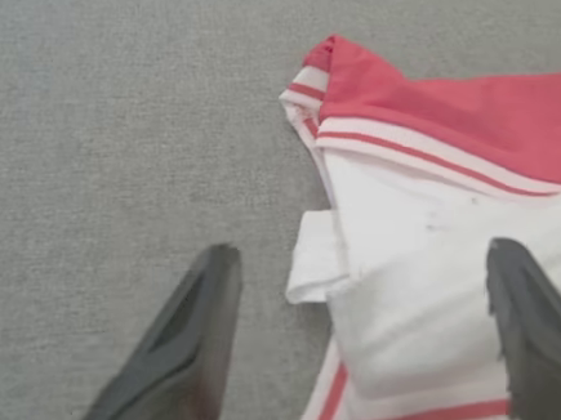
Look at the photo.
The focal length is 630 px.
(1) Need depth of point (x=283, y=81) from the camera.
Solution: Approximately 0.270 m
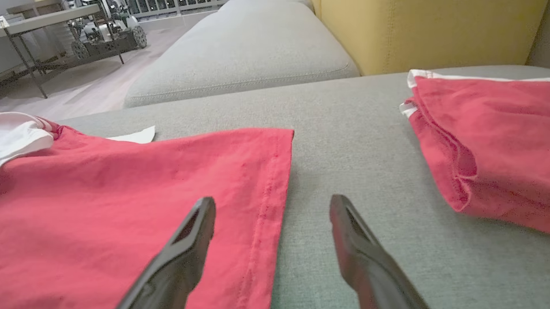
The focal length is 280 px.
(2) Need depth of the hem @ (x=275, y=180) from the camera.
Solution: Approximately 0.224 m
